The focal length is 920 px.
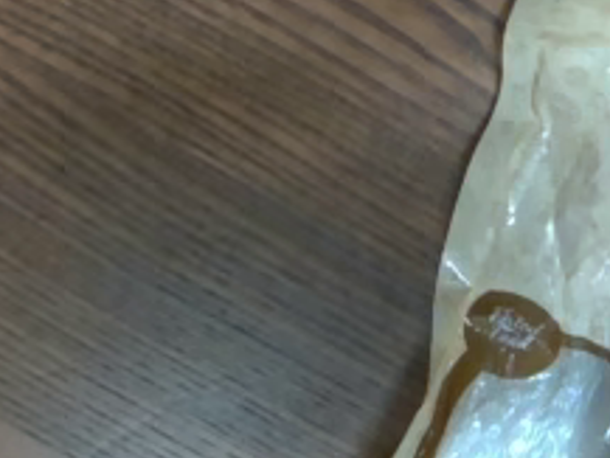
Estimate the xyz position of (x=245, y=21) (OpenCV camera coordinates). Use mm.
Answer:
(-13, -49, 221)

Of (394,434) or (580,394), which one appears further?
(394,434)

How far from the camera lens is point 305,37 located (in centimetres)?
21.9

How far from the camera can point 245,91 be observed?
22.4 cm

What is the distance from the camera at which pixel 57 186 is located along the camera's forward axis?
23.8 centimetres

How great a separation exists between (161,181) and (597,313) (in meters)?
0.110

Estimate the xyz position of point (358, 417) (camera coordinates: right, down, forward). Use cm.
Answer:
(1.4, 4.9, 23.7)

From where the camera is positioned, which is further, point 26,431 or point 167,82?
point 26,431

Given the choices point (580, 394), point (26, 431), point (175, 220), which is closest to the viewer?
point (580, 394)

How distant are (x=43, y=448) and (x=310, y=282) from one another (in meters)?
0.088

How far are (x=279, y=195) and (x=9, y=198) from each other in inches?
2.70

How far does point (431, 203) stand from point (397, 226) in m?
0.010

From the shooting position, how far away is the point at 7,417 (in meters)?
0.255

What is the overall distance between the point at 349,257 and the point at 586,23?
8.0 cm

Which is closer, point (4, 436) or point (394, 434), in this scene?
point (394, 434)

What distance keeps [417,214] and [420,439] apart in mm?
55

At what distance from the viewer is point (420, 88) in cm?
21.7

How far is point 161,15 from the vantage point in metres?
0.224

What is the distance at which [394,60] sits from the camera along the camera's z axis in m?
0.217

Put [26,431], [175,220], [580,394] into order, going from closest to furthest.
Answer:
[580,394], [175,220], [26,431]

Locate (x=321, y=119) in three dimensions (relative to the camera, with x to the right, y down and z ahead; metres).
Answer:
(0.005, -0.026, 0.223)

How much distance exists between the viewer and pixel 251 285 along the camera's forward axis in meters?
0.235

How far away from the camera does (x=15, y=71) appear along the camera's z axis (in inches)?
9.20
